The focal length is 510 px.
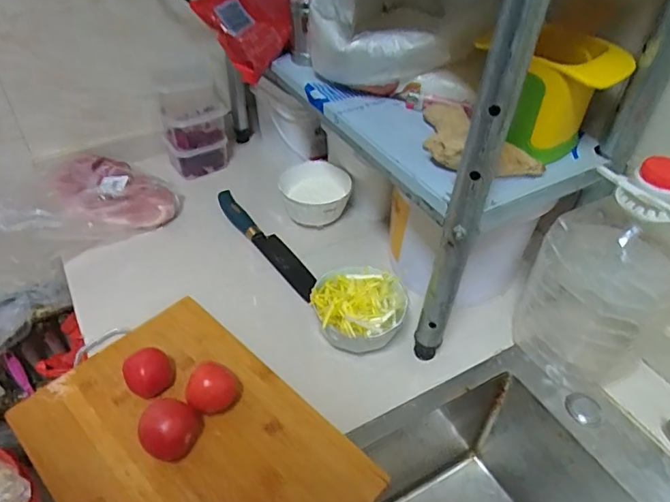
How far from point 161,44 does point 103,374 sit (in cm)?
58.1

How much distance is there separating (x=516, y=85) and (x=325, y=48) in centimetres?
29.1

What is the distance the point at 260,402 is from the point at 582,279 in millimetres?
360

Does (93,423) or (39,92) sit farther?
(39,92)

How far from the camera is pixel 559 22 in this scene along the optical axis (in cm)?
57.6

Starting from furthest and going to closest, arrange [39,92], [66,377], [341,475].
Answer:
[39,92]
[66,377]
[341,475]

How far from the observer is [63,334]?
3.467 ft

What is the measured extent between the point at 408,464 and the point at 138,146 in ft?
2.26

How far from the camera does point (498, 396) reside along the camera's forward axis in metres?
0.65

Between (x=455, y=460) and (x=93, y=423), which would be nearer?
(x=93, y=423)

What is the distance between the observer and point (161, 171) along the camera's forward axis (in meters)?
0.95

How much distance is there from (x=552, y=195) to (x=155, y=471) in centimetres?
48.5

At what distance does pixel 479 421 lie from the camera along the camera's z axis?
0.68 m

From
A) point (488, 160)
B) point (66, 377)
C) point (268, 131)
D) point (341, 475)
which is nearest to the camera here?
point (488, 160)

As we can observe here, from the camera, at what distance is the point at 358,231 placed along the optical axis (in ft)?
2.69

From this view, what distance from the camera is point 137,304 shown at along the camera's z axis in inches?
31.44

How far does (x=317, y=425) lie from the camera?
553 millimetres

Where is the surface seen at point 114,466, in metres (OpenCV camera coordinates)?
(-0.220, 0.214, 0.501)

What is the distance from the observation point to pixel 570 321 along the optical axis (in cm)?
56.9

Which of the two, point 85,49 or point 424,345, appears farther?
point 85,49

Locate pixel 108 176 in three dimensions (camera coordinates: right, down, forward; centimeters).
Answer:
(-35.9, -11.7, 79.2)

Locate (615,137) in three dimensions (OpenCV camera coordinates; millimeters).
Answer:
(294, -120, 556)

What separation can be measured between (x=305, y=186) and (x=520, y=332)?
38.0 centimetres
